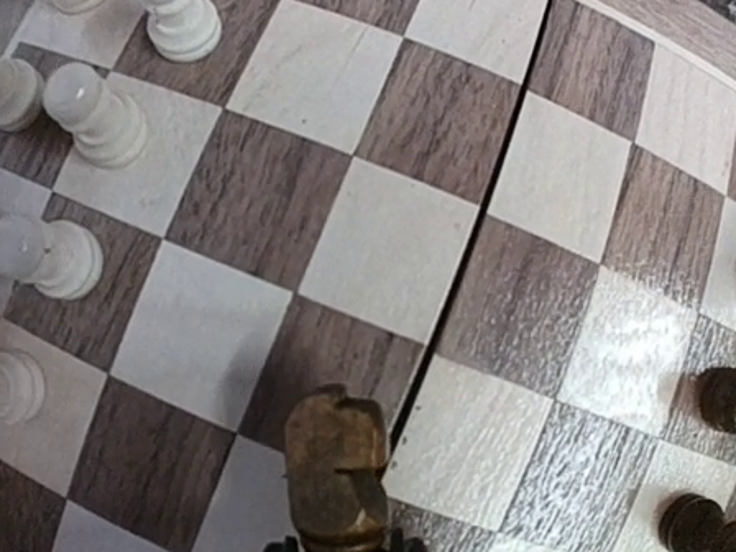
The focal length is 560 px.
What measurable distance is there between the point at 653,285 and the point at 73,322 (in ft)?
0.42

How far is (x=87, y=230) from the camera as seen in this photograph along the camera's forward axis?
0.11 meters

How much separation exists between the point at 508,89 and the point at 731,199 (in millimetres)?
64

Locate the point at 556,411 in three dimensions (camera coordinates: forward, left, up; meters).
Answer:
(0.113, -0.040, -0.029)

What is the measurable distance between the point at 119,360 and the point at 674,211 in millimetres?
128

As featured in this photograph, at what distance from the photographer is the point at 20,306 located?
0.11 meters

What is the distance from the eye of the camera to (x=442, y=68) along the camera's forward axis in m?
0.12

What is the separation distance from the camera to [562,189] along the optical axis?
0.384ft

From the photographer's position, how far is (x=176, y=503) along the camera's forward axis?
0.10 meters

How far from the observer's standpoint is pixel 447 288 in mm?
113

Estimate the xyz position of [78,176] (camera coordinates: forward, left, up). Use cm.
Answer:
(11.1, 6.3, 2.2)

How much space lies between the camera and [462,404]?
111 millimetres

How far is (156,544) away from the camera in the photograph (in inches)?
4.11

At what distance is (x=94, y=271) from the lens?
10.6 centimetres

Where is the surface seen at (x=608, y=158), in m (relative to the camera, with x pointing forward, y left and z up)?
(0.119, -0.055, 0.026)

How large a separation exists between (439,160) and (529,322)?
39mm
